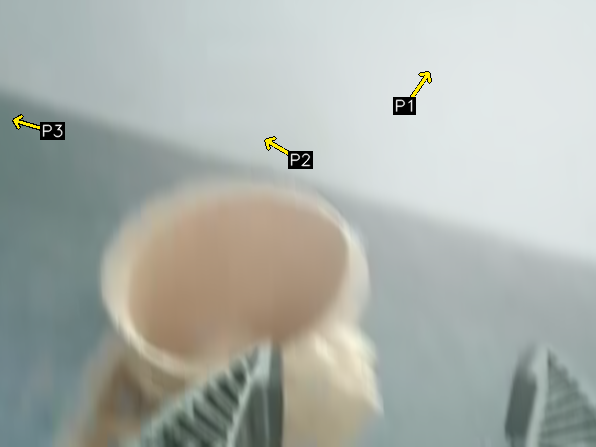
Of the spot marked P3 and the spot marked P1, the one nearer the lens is the spot marked P1.
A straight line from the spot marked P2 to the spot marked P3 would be 22.8 cm long.
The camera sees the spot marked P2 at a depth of 49.9 cm.
